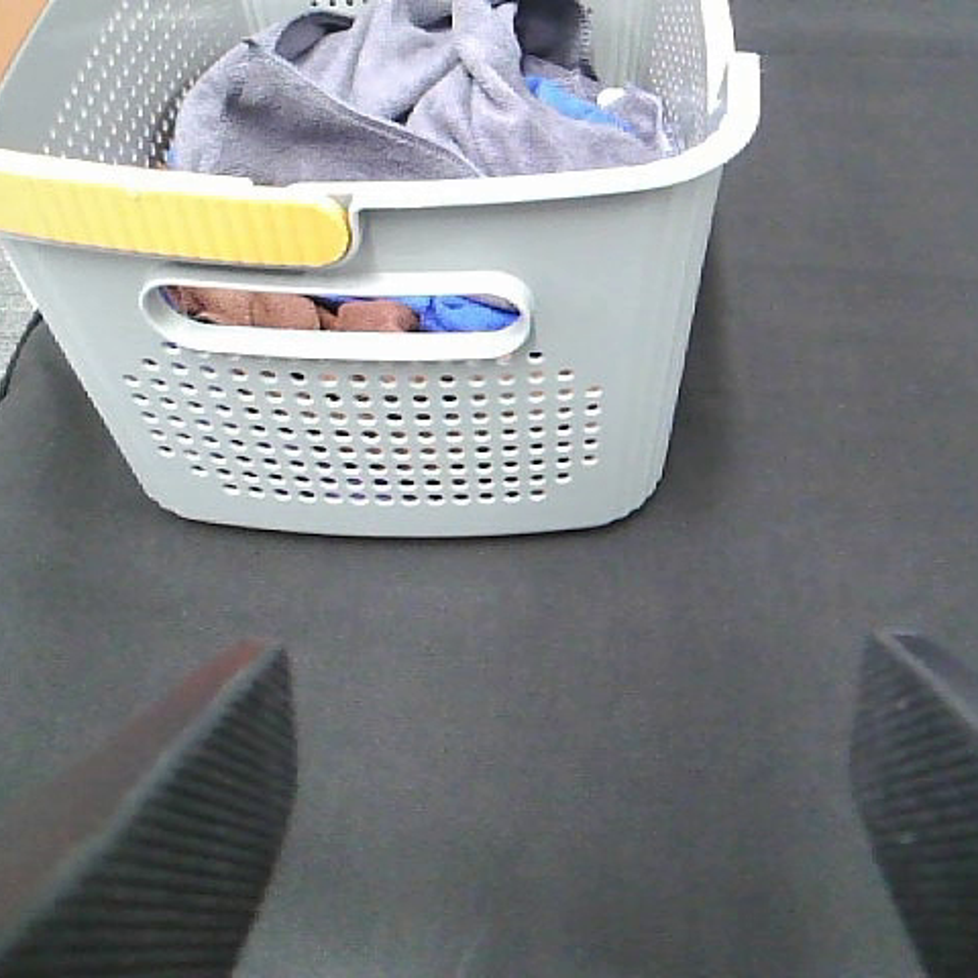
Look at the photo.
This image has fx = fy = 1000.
the bright blue cloth seen at (549, 92) distance to camera (meters): 0.51
Image vertical correction to aim the jaws at the bright blue cloth seen at (549, 92): up
